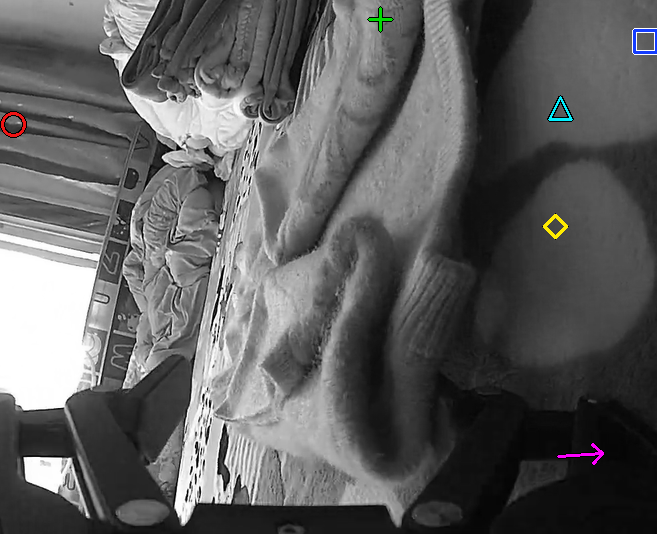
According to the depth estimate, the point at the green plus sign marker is 0.191 metres from the camera.
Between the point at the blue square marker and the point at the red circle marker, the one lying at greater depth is the point at the red circle marker.
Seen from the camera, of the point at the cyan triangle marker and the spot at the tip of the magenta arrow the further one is the point at the cyan triangle marker.
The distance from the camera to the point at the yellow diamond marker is 0.123 metres.
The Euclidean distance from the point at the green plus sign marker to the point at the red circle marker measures 2.109 metres.
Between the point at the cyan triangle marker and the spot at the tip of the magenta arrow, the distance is 0.097 metres.
